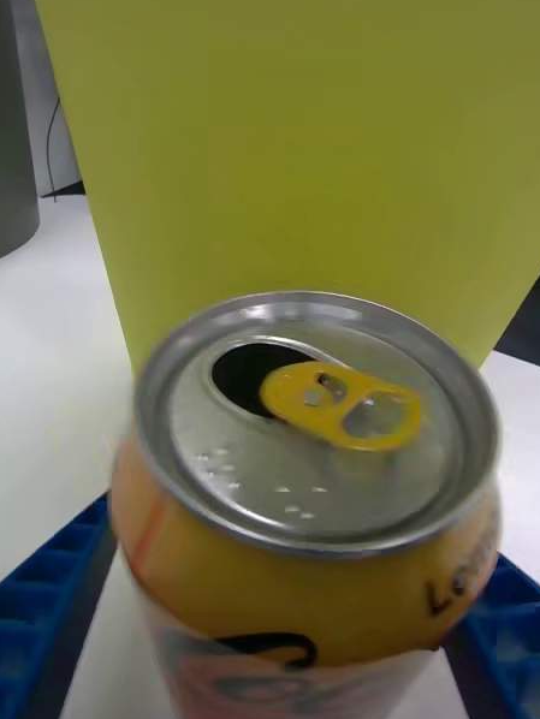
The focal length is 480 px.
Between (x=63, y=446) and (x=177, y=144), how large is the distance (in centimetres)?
14.6

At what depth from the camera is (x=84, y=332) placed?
0.276 metres

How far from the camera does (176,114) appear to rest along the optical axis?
11.5 centimetres

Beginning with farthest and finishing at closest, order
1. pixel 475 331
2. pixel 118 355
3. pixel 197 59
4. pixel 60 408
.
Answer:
pixel 118 355 > pixel 60 408 > pixel 475 331 > pixel 197 59

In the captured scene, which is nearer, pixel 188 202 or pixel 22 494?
pixel 188 202

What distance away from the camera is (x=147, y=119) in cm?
11.9

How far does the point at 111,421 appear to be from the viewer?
8.77 inches

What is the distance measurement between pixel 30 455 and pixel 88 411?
0.033 m

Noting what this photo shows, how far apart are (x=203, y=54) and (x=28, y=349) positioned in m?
0.207

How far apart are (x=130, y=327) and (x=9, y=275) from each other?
0.182 metres

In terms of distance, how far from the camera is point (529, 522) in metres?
0.193

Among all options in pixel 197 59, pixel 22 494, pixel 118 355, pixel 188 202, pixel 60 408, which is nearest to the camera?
pixel 197 59

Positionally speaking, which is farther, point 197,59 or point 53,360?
point 53,360

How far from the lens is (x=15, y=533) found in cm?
17.4

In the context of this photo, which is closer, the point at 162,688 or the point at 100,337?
the point at 162,688

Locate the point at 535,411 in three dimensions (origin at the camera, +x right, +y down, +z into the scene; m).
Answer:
(0.138, 0.027, 0.247)

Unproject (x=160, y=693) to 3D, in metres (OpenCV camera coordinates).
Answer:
(-0.033, 0.101, 0.140)

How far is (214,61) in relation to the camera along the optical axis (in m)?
0.103

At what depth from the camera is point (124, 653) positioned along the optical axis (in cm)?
14.7

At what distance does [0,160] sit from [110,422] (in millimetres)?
204

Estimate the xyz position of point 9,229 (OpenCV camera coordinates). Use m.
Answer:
(-0.186, -0.093, 0.331)

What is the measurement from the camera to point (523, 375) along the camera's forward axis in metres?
0.270

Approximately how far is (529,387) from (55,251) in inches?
13.03
